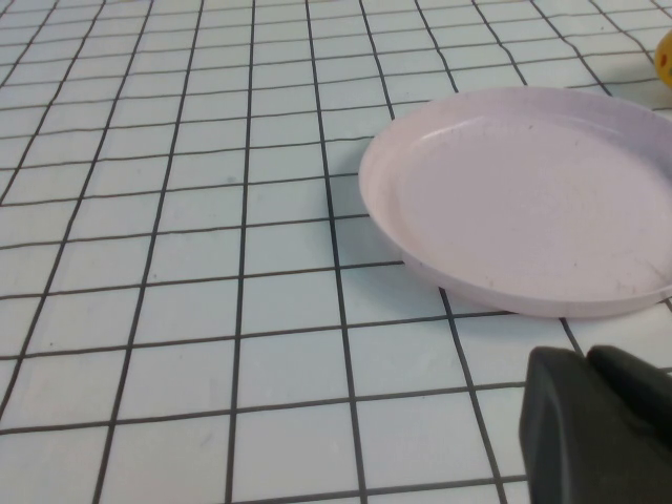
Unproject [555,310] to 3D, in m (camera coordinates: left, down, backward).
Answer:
(-0.096, 0.021, -0.273)

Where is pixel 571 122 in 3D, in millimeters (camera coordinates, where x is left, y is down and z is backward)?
(-146, -84, -388)

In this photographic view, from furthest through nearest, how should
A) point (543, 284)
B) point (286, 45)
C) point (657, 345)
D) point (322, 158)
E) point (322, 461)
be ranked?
point (286, 45) → point (322, 158) → point (543, 284) → point (657, 345) → point (322, 461)

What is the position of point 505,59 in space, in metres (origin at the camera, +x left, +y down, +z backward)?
(-0.129, -0.150, -0.475)

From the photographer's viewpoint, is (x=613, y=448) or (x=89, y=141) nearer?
(x=613, y=448)

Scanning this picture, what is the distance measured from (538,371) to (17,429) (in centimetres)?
23.2

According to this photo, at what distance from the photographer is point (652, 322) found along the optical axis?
27.8 cm

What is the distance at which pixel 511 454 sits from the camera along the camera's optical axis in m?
0.237

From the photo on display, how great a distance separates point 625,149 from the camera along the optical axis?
0.367 m

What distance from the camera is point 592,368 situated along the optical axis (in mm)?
102

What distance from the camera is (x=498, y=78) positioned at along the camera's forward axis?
45.4 centimetres

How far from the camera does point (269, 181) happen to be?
379mm

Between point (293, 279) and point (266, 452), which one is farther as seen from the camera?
point (293, 279)

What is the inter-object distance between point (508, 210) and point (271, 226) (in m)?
0.128

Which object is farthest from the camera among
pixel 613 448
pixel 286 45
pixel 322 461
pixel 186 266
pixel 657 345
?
pixel 286 45

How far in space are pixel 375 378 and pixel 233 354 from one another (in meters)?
0.064

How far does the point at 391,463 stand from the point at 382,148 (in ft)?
0.622

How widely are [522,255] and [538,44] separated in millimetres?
250

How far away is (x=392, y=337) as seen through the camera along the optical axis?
0.927ft

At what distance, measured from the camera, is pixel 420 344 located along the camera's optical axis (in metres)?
0.278

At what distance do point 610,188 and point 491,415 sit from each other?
0.535 feet

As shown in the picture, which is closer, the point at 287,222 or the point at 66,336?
the point at 66,336

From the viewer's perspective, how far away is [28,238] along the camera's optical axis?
1.162 feet
